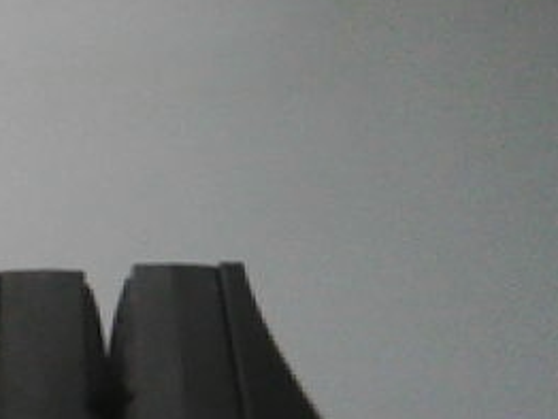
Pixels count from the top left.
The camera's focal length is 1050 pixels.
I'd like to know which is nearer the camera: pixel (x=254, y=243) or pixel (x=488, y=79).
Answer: pixel (x=254, y=243)
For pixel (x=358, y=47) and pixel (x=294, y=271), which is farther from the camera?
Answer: pixel (x=358, y=47)
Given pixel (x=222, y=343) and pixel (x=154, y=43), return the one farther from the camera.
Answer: pixel (x=154, y=43)
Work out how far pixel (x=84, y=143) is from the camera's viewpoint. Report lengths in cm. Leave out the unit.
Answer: 200
